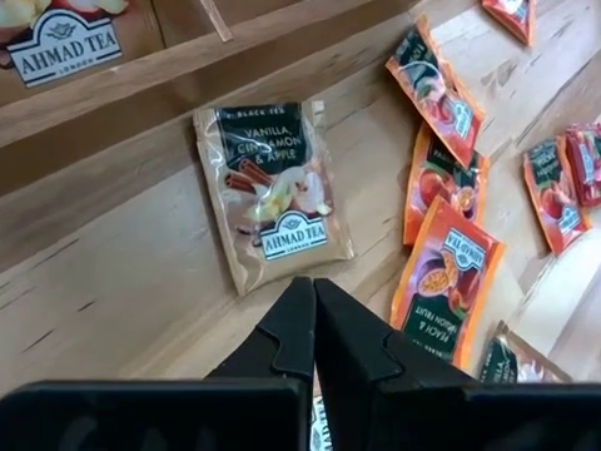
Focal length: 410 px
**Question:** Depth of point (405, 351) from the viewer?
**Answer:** 68 millimeters

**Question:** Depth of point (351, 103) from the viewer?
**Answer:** 212 millimeters

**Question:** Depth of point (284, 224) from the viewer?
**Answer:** 176 millimeters

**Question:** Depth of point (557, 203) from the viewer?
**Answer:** 298 millimeters

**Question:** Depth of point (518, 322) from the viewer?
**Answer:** 263 millimeters

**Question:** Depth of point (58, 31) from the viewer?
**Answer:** 117 millimeters

